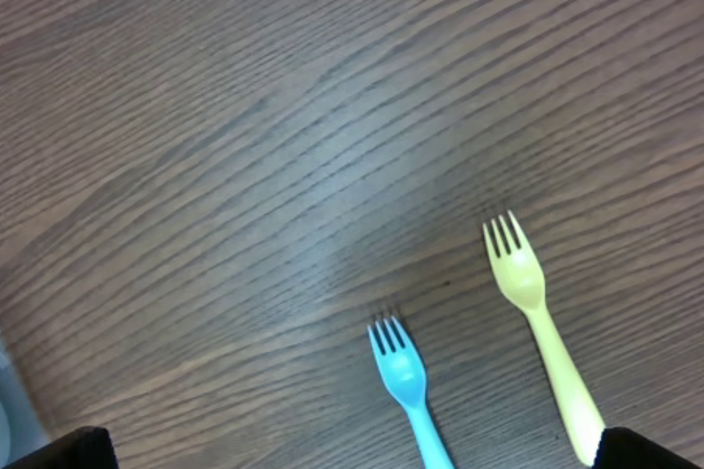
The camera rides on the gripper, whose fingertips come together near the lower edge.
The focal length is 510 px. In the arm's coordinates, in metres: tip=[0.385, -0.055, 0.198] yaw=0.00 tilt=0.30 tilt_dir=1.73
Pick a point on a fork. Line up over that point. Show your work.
Fork: at (517, 273)
Where the gripper would land: (365, 286)
Error right in the image ≈ 0.085 m
Error up in the image ≈ 0.010 m
Image right, in the arm's axes = (cos(yaw), sin(yaw)) = (cos(0.00), sin(0.00)) = (1.000, 0.000)
Image up, in the arm's axes = (-sin(yaw), cos(yaw)) = (0.000, 1.000)
Move = error right × image right + error up × image up = 0.085 × (1.000, 0.000) + 0.010 × (0.000, 1.000) = (0.085, 0.010) m
Target = tip + move = (0.385, -0.055) + (0.085, 0.010) = (0.470, -0.045) m
Length of the move = √(0.085² + 0.010²) = 0.086 m
Lined up before moving (within 0.02 m)? 0.086 ≥ 0.02, so no
